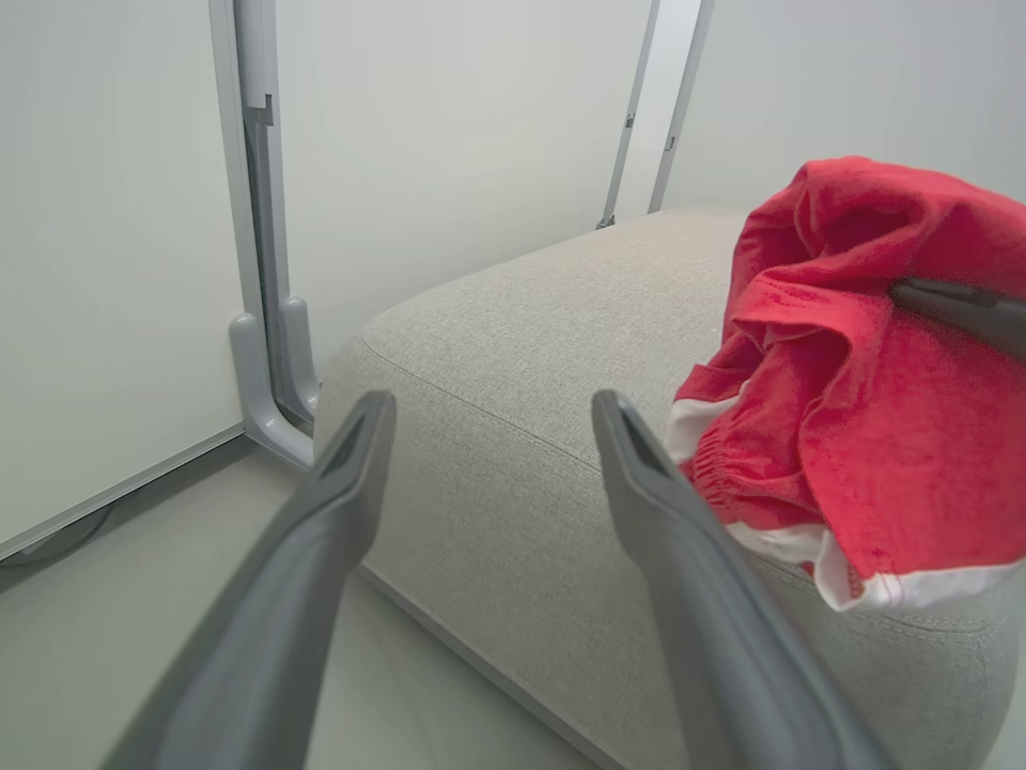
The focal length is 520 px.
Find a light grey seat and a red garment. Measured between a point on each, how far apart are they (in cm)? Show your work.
Light grey seat: pixel (589, 317), depth ≈ 48.8 cm
Red garment: pixel (888, 466), depth ≈ 15.8 cm
Gap across the image ≈ 9.0 cm
Depth gap = 48.8 − 15.8 = 33.0 cm
Straight-line distance = √(gap across the image² + depth gap²) = √(9.0² + 33.0²) = 34.2 cm
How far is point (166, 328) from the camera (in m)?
0.595
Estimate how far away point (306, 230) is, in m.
0.710
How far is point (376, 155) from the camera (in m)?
0.757
